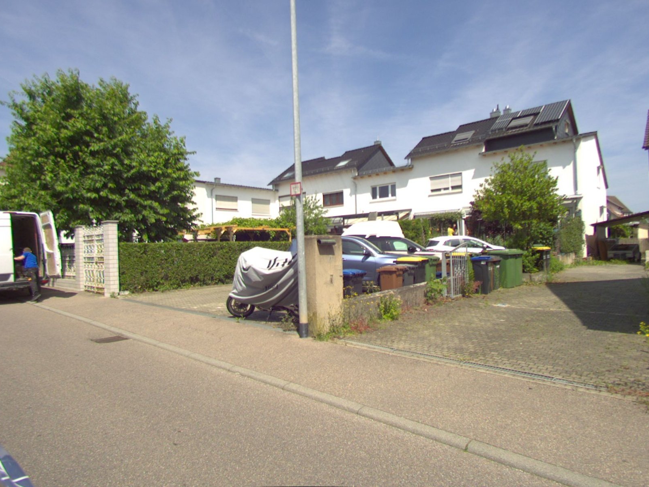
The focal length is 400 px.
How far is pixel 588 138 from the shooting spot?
25596mm

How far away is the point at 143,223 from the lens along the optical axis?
52.3ft

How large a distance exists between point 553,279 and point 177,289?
12264mm

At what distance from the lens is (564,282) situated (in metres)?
12.5

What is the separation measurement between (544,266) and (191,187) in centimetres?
1409

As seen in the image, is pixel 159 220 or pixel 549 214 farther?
pixel 159 220

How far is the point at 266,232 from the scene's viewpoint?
24.1 metres

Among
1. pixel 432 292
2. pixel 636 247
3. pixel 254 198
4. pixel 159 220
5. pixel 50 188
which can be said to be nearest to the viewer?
pixel 432 292

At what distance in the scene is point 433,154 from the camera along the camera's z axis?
29.4m

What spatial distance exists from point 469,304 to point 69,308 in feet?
31.6

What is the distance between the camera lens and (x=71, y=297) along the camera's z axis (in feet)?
39.5

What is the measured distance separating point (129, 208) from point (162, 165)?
2560 mm

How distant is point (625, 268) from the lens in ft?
58.3

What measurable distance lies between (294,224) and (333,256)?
19.2 metres

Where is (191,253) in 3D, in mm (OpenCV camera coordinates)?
(-4712, 333, 14119)

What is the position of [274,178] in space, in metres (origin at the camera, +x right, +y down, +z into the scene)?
(-5.03, -6.35, 40.60)

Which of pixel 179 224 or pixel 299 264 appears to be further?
pixel 179 224

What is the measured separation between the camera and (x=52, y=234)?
11809 mm

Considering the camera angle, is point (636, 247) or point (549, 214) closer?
point (549, 214)

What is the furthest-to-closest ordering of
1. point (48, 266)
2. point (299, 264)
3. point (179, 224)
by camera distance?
point (179, 224) → point (48, 266) → point (299, 264)

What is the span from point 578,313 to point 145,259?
1162 cm

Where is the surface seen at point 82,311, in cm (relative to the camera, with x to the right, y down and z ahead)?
(-580, 160, 949)

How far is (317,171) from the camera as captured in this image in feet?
121
